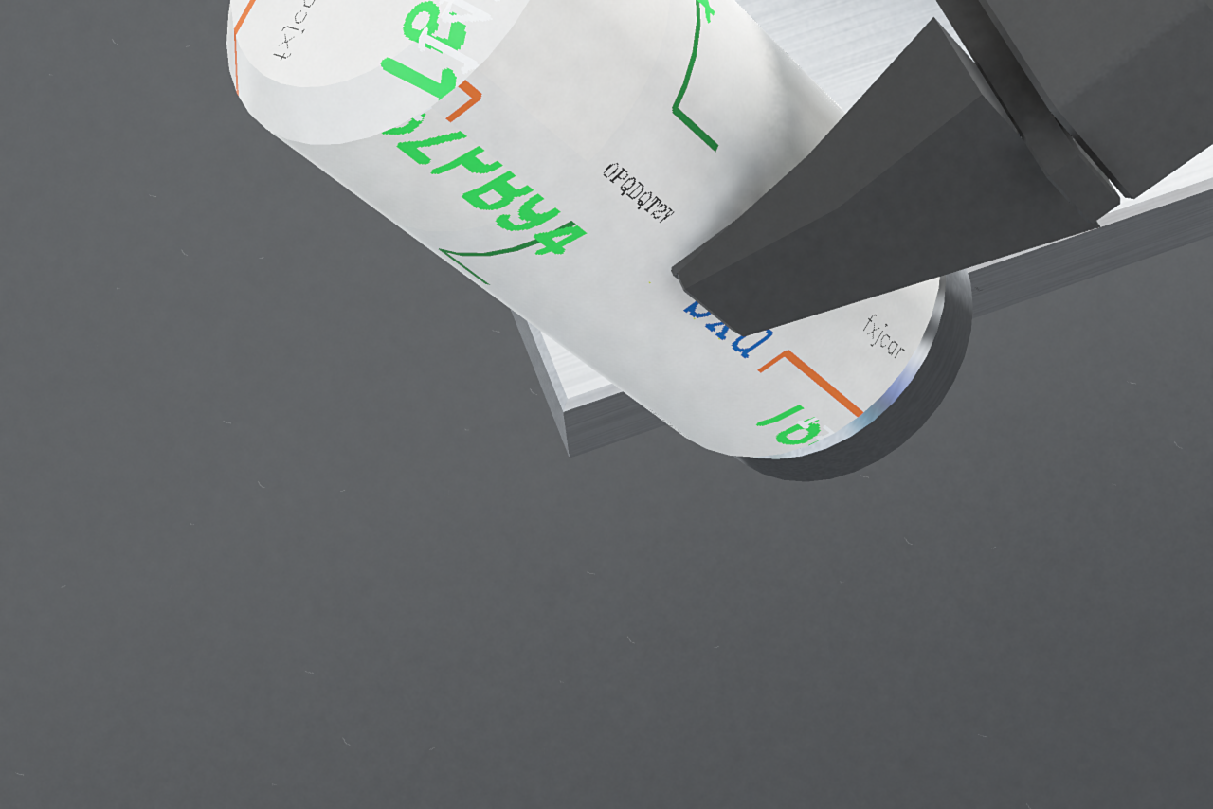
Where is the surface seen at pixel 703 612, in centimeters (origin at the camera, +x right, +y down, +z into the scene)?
(5.1, 10.9, 132.3)

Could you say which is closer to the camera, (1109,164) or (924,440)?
(1109,164)

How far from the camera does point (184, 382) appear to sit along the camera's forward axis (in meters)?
1.399

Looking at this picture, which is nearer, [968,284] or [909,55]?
[909,55]

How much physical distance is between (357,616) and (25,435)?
8.64 inches

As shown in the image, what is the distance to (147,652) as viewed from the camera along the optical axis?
1327mm

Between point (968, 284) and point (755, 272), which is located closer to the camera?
point (755, 272)

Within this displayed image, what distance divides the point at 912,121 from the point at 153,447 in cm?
106.1

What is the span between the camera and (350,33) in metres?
0.356

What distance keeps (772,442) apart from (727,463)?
0.924 meters

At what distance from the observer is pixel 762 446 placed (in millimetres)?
440

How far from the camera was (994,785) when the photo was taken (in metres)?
1.273

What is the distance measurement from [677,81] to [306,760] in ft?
3.166

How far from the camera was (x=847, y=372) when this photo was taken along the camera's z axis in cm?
42.7

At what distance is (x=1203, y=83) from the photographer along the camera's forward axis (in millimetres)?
361

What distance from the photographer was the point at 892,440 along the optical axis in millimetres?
449

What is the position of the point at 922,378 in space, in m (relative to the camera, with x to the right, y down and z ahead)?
(0.056, -0.005, 0.443)
